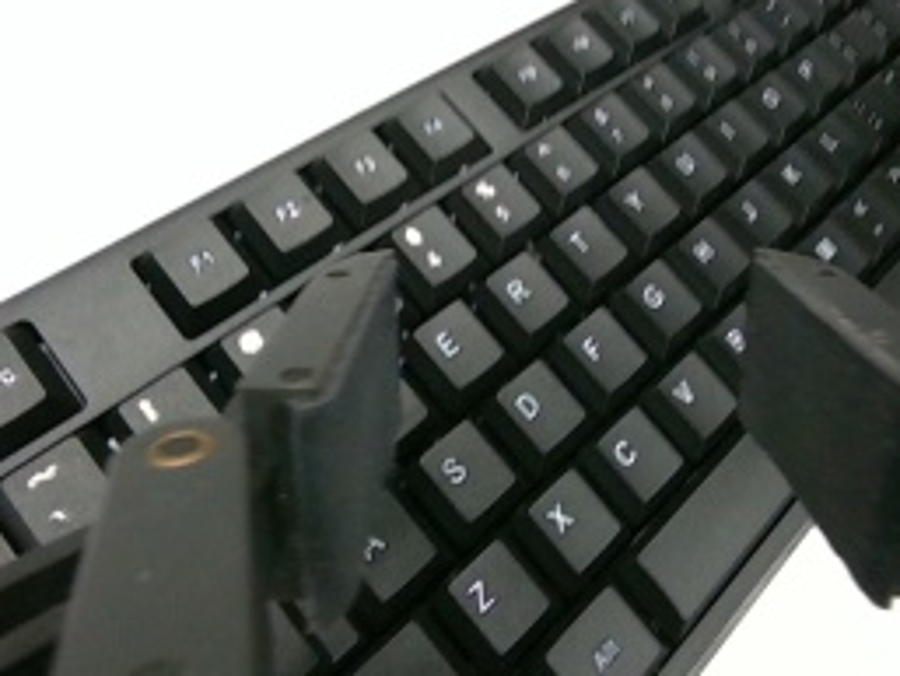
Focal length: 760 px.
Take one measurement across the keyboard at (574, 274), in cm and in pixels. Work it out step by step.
Physical span ≈ 12.9 cm
Endpoints: (463, 62), (744, 599)
Span in the image = √((744 − 463)² + (599 − 62)²) = 606 px
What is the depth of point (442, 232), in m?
0.153
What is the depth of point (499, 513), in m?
0.135
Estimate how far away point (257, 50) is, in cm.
19.0
